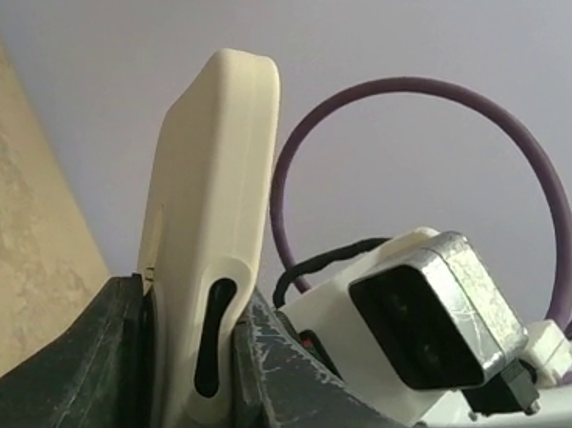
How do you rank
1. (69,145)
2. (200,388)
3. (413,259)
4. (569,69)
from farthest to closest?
(69,145) → (569,69) → (413,259) → (200,388)

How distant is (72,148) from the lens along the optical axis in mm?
825

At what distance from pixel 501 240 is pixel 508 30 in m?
0.238

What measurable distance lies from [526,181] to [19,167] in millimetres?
562

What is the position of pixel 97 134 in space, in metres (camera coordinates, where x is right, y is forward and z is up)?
(-0.239, 0.821, 0.100)

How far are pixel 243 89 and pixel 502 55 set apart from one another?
723mm

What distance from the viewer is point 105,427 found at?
0.084 meters

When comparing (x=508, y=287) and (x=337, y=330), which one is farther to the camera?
(x=508, y=287)

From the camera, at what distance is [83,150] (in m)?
0.824

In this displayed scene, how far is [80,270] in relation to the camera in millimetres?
722

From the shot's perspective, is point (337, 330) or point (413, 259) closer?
point (413, 259)

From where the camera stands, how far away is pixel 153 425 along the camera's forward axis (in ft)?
0.354

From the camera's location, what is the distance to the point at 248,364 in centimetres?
9.4

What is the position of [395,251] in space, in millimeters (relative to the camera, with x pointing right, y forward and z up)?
(35, 225, -12)

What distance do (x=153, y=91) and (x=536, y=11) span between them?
1.483ft

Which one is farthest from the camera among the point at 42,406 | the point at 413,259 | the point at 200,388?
the point at 413,259

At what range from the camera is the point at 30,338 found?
0.563 meters

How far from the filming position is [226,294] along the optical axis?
0.110 m

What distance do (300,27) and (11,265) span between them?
1.397 feet

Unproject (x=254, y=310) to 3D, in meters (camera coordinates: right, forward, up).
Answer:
(-0.006, 0.117, -0.017)

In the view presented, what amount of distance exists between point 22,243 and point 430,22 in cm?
50.9

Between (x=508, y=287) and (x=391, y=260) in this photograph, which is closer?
(x=391, y=260)

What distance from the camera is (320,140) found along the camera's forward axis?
777 millimetres
